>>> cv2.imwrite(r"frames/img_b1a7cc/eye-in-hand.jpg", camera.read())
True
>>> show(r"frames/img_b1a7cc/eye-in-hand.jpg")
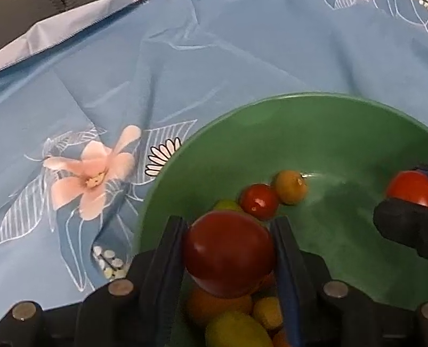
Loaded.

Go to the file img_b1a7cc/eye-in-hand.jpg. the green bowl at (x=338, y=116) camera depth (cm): 22.0
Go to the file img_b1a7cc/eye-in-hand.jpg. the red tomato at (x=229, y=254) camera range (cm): 10.0
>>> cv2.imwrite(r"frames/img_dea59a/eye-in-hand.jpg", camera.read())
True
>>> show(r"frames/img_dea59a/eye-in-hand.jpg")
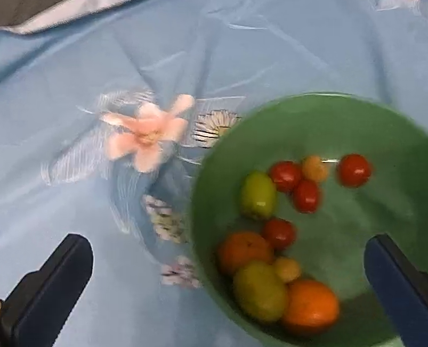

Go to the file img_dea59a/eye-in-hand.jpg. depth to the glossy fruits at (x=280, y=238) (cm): 25.5
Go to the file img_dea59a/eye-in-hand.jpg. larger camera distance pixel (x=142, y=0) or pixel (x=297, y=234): pixel (x=142, y=0)
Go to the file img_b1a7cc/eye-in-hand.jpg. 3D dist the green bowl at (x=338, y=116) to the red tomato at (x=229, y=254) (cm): 16.0
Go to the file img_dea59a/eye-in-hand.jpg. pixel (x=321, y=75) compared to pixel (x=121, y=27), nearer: pixel (x=321, y=75)
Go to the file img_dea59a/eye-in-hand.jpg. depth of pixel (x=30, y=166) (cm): 32.3
